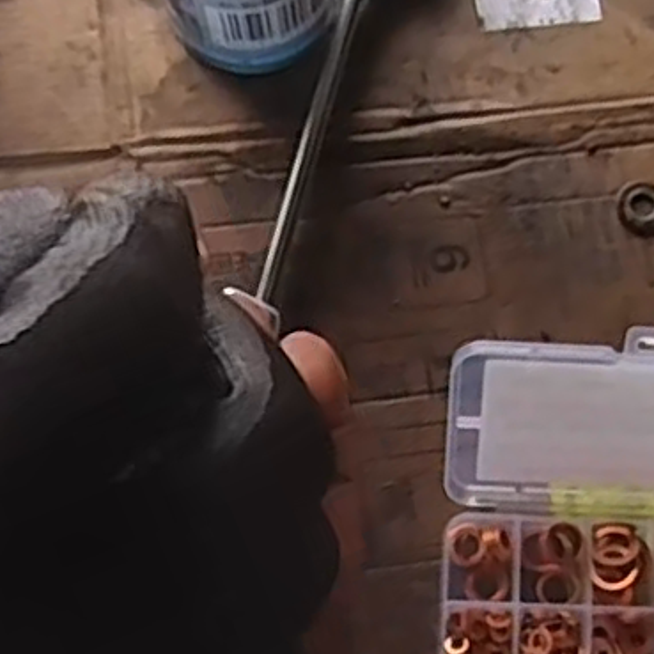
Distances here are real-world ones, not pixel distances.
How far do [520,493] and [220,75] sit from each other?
201 millimetres

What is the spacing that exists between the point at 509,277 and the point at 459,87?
0.262 feet

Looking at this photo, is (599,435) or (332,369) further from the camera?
(599,435)

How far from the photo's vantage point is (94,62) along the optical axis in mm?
431

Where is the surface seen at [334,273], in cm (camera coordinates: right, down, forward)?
(0.3, -1.9, 39.9)

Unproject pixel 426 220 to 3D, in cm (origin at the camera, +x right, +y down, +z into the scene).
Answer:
(3.9, -4.1, 40.4)

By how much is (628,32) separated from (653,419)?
170mm

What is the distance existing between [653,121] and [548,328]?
9.5cm

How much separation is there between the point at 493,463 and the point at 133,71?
20.8cm

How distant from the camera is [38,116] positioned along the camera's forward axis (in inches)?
16.76

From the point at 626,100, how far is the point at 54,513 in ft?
1.099

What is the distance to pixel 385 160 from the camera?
0.411 meters

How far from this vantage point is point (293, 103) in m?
0.418

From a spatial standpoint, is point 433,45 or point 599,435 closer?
point 599,435

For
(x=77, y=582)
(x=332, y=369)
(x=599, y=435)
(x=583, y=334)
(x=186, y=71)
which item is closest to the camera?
(x=77, y=582)

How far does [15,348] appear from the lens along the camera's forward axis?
4.99 inches

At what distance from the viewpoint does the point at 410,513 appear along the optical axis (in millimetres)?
375

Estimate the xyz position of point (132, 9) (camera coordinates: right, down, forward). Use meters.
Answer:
(-0.073, -0.121, 0.436)

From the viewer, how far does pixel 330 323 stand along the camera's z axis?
39.3 cm

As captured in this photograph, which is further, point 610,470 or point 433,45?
point 433,45

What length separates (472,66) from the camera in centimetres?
42.0

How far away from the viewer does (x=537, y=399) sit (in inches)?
13.26

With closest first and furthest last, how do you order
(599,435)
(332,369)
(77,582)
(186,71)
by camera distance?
1. (77,582)
2. (332,369)
3. (599,435)
4. (186,71)
